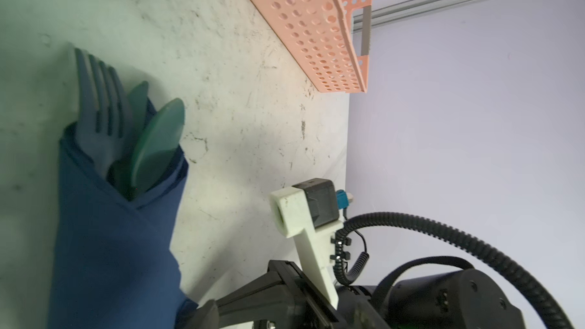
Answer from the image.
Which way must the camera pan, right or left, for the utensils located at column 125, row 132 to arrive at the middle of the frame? Left
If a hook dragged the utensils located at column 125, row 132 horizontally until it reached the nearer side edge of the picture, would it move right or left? Left
